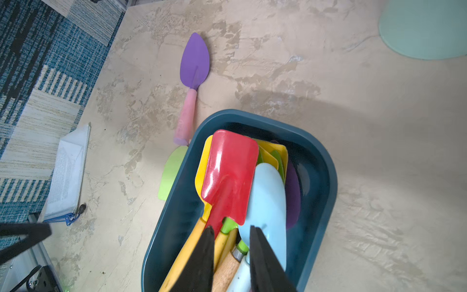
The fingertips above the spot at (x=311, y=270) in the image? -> yes
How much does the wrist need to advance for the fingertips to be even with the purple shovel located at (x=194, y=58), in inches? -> 12.0
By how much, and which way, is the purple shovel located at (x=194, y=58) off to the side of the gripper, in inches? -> left by 2.9
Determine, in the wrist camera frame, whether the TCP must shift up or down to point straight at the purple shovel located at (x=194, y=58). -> up
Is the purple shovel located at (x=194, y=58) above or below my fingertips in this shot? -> above
